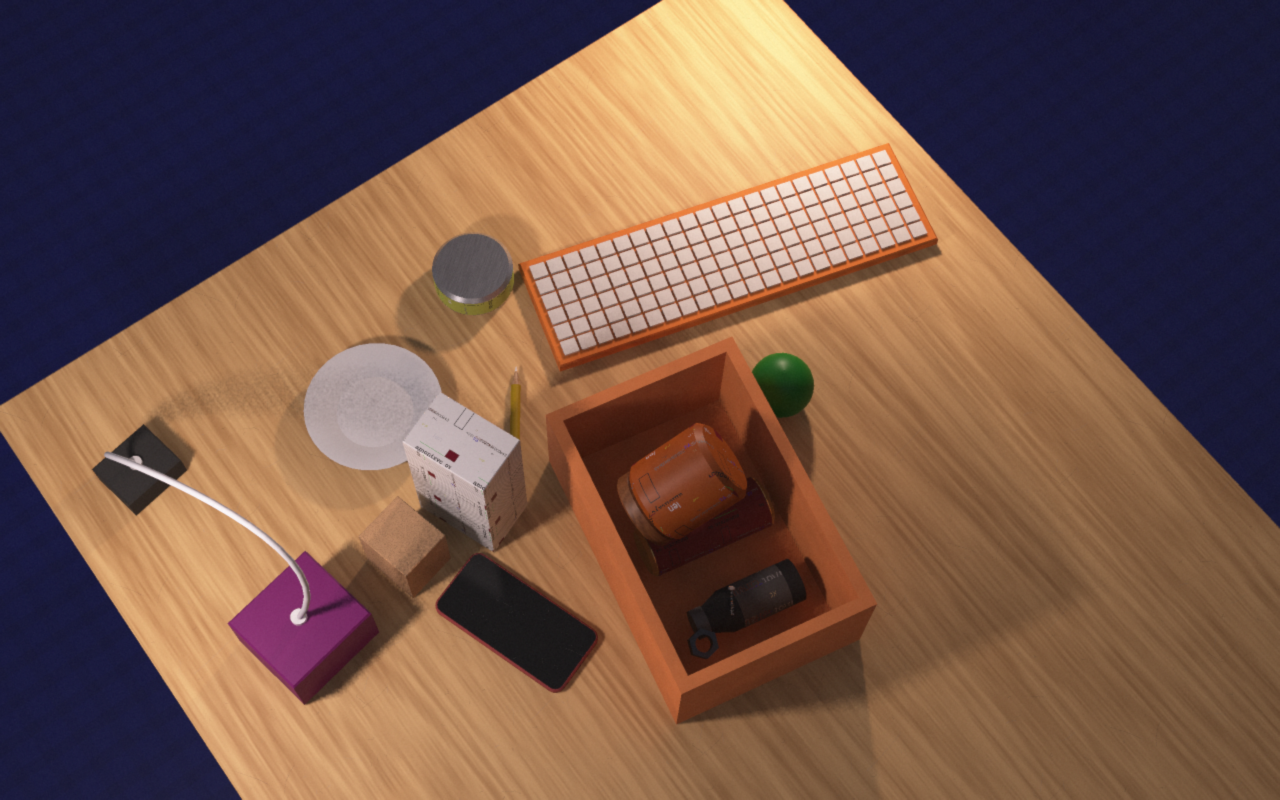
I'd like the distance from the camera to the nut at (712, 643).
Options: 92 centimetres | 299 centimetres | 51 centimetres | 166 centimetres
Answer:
166 centimetres
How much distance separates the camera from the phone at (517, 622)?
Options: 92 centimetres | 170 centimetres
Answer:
170 centimetres
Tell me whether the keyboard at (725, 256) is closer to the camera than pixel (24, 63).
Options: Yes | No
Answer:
Yes
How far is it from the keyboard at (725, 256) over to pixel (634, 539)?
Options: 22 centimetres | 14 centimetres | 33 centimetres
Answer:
33 centimetres
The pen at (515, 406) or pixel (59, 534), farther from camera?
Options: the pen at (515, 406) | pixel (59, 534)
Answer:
pixel (59, 534)
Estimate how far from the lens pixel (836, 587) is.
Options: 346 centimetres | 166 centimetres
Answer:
166 centimetres
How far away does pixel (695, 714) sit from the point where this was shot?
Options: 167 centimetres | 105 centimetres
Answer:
167 centimetres
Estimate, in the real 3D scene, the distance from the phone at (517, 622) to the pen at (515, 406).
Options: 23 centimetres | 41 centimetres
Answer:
23 centimetres
